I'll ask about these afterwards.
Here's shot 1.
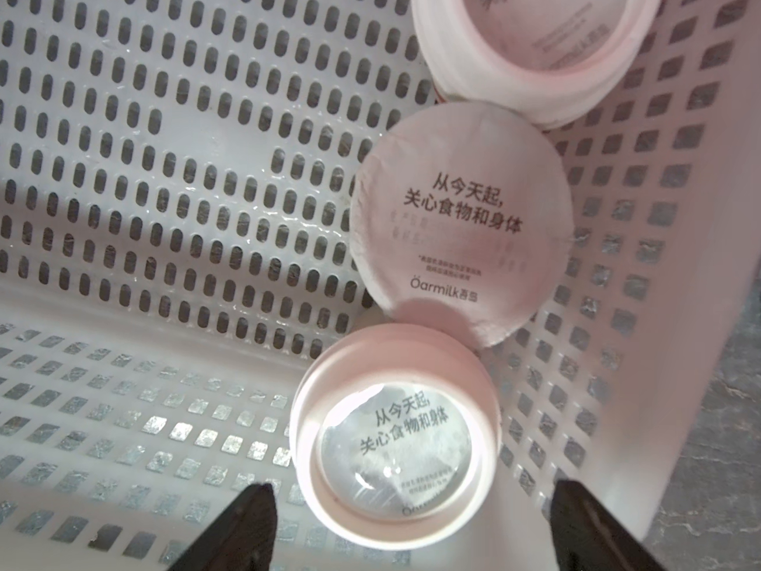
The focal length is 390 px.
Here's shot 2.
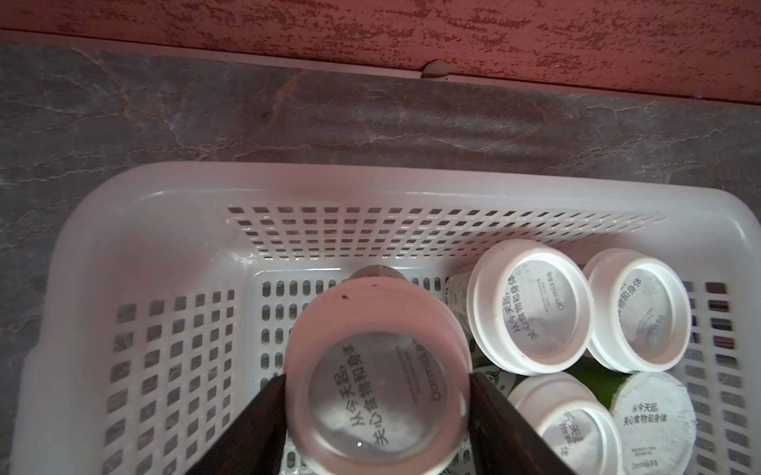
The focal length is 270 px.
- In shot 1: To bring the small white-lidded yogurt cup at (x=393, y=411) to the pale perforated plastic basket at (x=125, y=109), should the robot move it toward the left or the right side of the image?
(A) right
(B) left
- B
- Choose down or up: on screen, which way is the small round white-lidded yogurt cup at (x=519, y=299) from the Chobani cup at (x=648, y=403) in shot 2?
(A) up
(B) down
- A
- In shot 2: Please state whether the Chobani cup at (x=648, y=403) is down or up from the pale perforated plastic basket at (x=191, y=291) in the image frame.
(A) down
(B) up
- A
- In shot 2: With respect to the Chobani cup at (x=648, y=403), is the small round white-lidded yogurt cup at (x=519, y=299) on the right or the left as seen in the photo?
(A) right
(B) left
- B
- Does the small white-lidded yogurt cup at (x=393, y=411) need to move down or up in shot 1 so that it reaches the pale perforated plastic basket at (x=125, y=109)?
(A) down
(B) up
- B
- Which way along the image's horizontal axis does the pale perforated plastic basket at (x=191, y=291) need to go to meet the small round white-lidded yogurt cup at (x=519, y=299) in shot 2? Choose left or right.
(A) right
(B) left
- A
